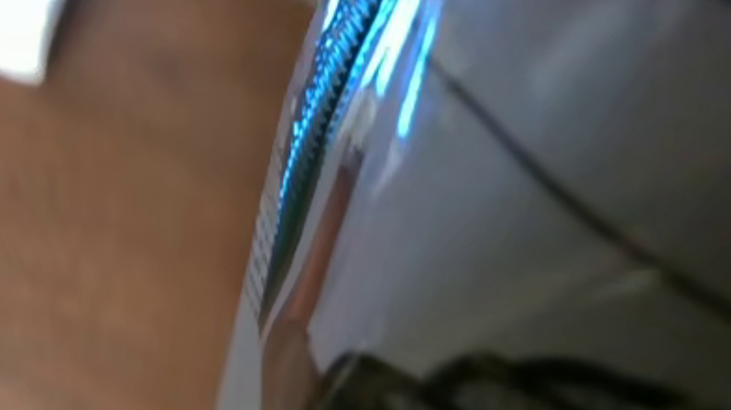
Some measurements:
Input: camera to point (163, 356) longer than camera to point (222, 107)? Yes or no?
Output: no
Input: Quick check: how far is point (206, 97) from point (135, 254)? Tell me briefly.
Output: Close to 0.121 m.
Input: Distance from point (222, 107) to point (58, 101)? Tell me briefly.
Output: roughly 0.108 m
